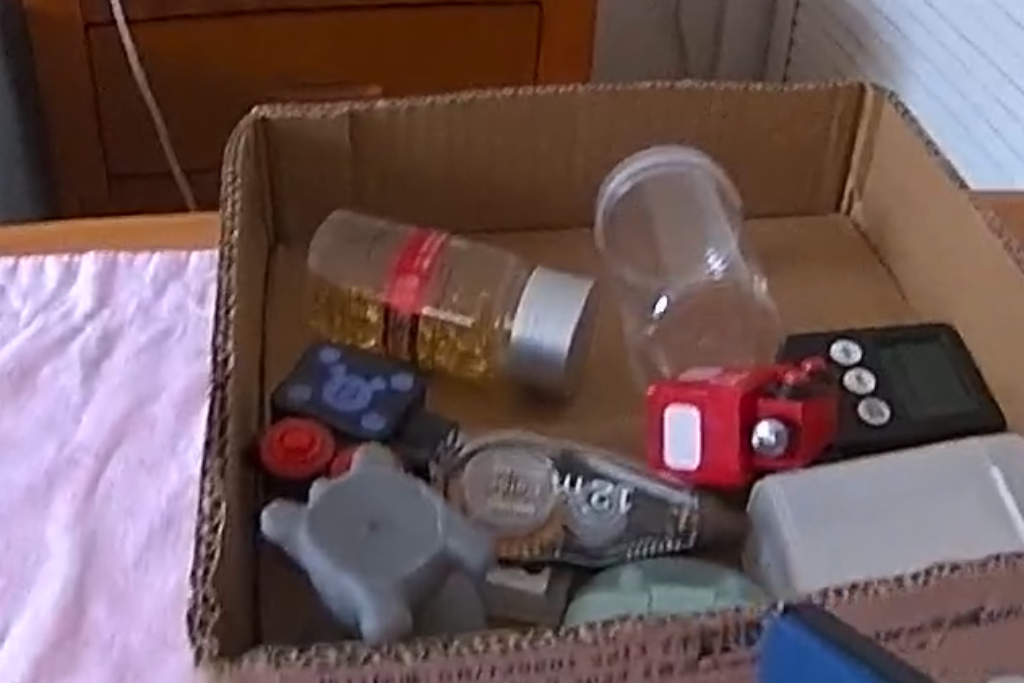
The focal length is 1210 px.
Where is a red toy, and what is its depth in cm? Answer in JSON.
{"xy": [732, 432], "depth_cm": 31.8}
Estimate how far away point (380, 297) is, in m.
0.376
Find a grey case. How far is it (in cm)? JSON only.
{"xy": [903, 537], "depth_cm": 28.4}
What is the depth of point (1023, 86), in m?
0.867
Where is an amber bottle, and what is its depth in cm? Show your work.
Pixel: (448, 302)
Edges: (307, 270), (586, 340)
Size in the image = sqrt((586 - 307)^2 + (340 - 270)^2) = 288 px
Real size ≈ 9.1 cm
Depth = focal length * real size / size in the image = 1210 * 9.1 / 288 = 38.2 cm
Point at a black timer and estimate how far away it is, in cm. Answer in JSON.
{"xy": [911, 383], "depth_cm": 36.4}
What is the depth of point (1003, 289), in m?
0.347
